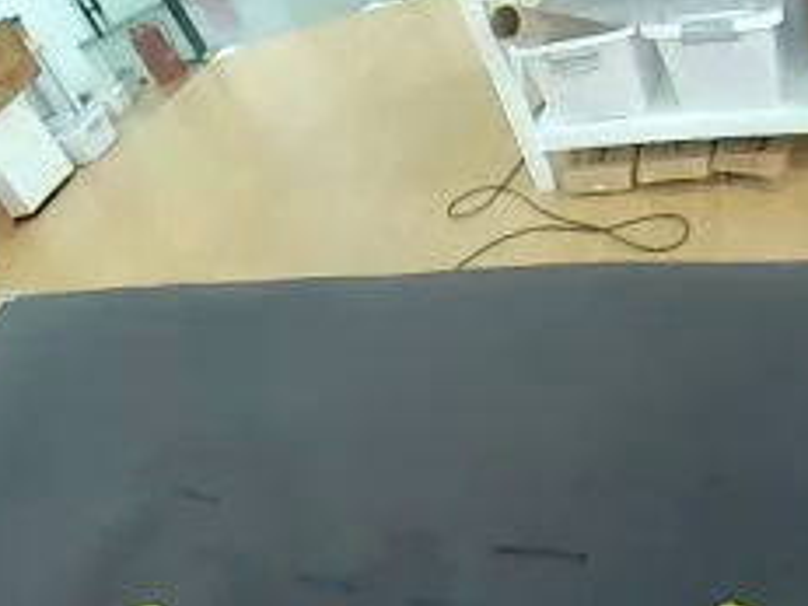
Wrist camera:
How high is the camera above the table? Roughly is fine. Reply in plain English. The camera is at 0.28 m.
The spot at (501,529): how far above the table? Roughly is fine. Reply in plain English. Its height is 0.00 m.
